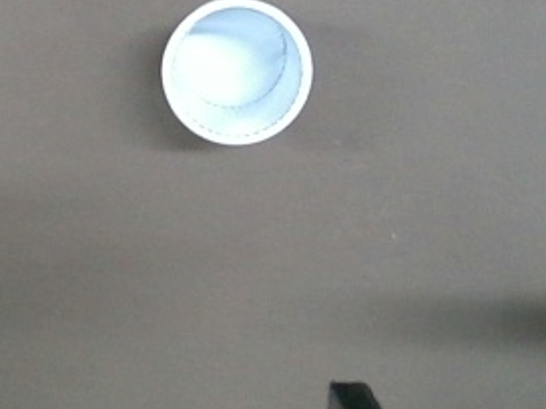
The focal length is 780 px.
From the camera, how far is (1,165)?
573 mm

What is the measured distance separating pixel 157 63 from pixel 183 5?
4.7 cm

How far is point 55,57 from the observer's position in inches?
21.75

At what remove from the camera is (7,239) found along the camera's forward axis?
0.592 meters

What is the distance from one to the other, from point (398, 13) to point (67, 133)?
258 mm

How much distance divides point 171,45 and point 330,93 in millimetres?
148

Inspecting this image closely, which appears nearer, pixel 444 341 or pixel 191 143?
pixel 191 143

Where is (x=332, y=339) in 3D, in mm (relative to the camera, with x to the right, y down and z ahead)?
(44, 106, 644)

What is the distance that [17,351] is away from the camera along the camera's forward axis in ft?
2.041

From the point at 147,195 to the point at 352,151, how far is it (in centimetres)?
15.7

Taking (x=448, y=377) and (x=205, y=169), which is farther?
(x=448, y=377)

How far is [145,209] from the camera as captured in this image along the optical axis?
0.596 m

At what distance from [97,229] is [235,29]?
189mm

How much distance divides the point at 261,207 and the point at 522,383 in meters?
0.255

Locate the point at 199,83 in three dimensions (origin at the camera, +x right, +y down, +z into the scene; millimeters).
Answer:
(-54, -89, 561)

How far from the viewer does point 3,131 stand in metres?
0.565

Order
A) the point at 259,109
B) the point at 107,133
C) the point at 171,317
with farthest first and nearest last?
the point at 171,317
the point at 107,133
the point at 259,109

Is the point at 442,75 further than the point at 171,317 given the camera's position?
No

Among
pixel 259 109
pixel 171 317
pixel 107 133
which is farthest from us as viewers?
pixel 171 317

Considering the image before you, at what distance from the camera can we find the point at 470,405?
67.3 centimetres

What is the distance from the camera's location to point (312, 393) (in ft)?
2.156

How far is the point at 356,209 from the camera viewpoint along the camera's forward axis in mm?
613

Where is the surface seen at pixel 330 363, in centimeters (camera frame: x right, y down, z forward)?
(4.3, 12.6, 65.0)
